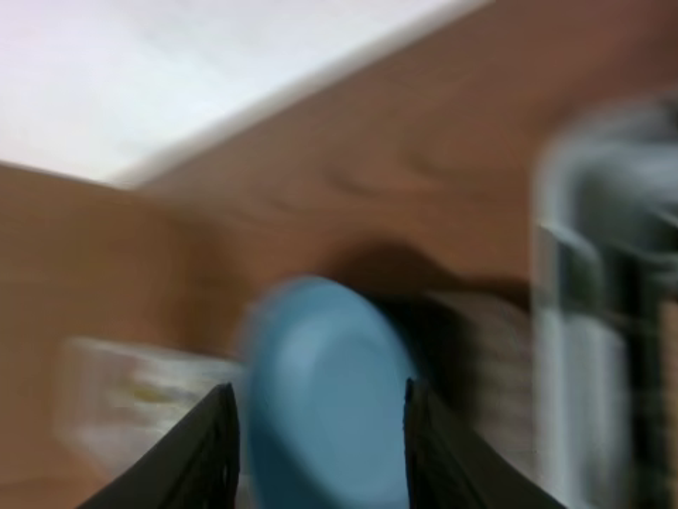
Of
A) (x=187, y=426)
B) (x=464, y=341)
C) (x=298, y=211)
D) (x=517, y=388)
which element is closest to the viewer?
(x=187, y=426)

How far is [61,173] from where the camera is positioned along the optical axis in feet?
2.96

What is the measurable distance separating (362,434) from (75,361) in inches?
31.20

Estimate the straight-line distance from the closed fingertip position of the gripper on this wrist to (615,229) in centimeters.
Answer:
13.8

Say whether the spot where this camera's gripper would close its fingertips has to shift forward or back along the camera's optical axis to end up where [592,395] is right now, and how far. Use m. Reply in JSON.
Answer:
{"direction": "forward", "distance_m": 0.060}

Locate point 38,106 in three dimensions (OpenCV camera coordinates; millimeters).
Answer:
(-393, -193, 571)

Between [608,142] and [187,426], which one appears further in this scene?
[608,142]

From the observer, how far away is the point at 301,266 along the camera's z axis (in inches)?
17.53

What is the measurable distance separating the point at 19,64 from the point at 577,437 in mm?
580

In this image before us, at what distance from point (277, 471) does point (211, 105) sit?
1.324 feet

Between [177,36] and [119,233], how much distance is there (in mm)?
638

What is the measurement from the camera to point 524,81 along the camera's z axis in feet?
0.97

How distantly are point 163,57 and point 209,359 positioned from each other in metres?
0.34

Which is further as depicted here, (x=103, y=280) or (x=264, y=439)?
(x=103, y=280)

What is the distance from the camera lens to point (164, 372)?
57.2 centimetres

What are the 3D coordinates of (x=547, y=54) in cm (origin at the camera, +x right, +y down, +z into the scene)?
(12.7, -12.2, 28.7)

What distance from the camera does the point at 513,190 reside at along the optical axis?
29.2 centimetres

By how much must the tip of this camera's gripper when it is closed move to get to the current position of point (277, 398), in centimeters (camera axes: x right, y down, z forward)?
(-5.0, 9.5, 31.6)

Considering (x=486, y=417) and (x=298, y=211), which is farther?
(x=298, y=211)

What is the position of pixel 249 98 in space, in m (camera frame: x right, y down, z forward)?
(-0.102, -0.177, 0.513)

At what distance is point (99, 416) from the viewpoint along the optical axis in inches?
24.68

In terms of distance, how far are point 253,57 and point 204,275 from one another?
0.29m

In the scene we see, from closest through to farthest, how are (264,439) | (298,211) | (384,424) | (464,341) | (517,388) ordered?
(517,388)
(464,341)
(384,424)
(264,439)
(298,211)

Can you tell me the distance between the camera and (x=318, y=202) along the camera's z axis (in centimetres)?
43.9

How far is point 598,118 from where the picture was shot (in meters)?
0.26

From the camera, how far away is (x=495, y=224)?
299mm

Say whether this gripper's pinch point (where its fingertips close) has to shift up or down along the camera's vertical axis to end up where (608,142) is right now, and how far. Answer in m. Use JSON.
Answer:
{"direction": "up", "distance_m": 0.073}
